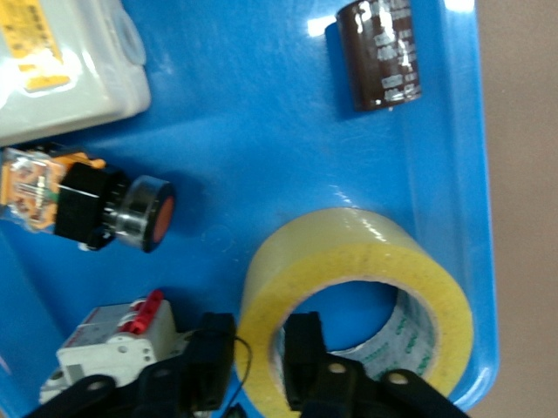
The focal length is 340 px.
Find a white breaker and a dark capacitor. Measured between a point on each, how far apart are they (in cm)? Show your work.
White breaker: pixel (109, 344), depth ≈ 16.1 cm
Dark capacitor: pixel (380, 54), depth ≈ 13.7 cm
Gap across the image ≈ 17.7 cm
Depth gap = 16.1 - 13.7 = 2.4 cm
Distance = √(gap across the image² + depth gap²) = √(17.7² + 2.4²) = 17.9 cm
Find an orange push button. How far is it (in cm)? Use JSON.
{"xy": [140, 213], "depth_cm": 14.6}
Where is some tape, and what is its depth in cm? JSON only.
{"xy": [366, 261], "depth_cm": 13.7}
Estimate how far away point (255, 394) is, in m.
0.158
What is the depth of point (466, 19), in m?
0.129
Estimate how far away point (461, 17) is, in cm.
12.9
